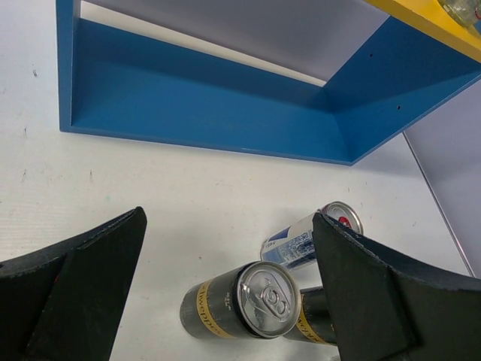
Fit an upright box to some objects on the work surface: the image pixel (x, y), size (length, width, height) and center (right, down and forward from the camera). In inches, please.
black beverage can: [261, 299]; [2.2, 2.1, 5.8]; [-0.5, 4.7, 10.8] in

